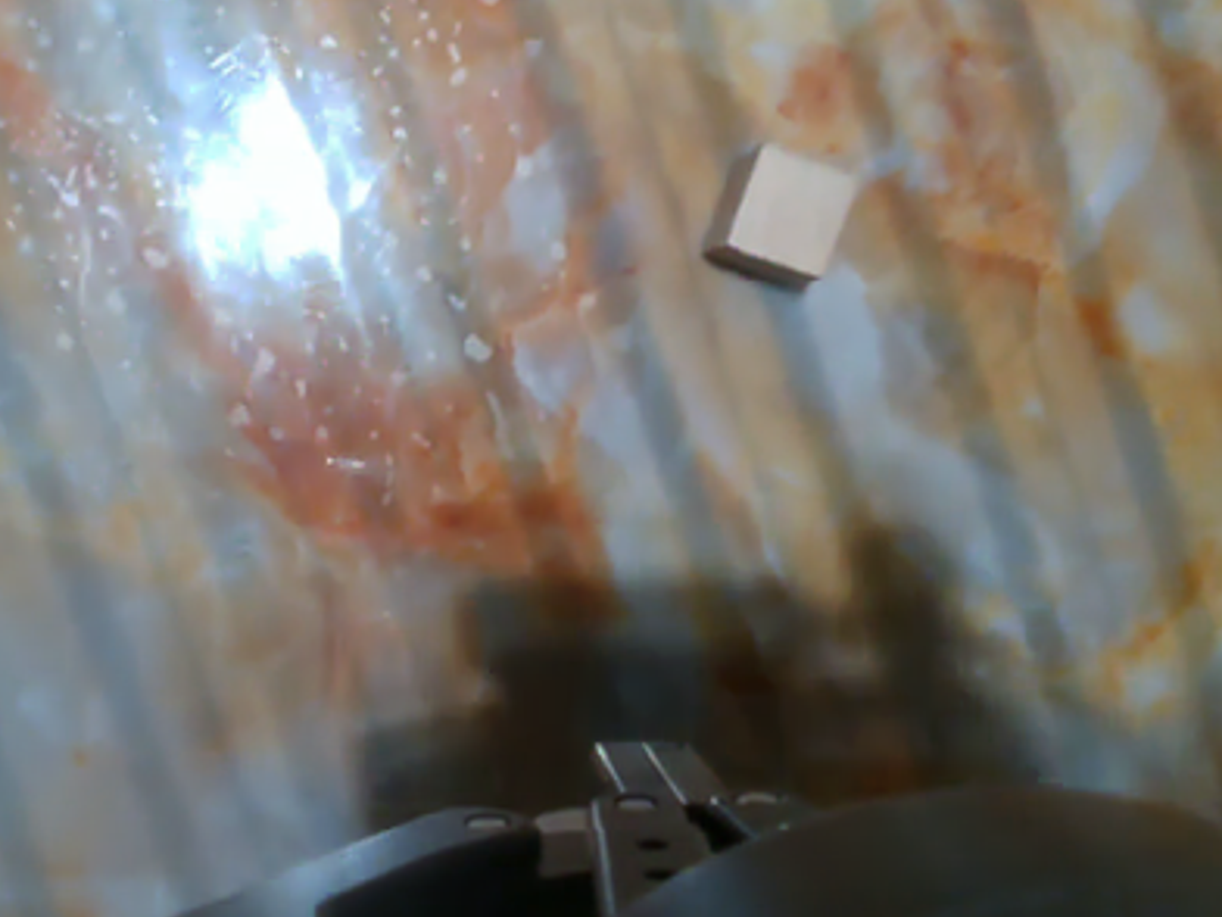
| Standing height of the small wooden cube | 29 millimeters |
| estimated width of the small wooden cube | 33 millimeters |
